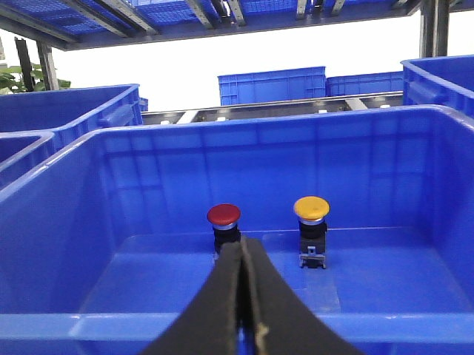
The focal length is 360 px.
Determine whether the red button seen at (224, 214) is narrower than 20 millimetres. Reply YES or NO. NO
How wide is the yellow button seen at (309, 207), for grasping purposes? 37 millimetres
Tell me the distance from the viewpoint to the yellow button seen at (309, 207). 401 millimetres
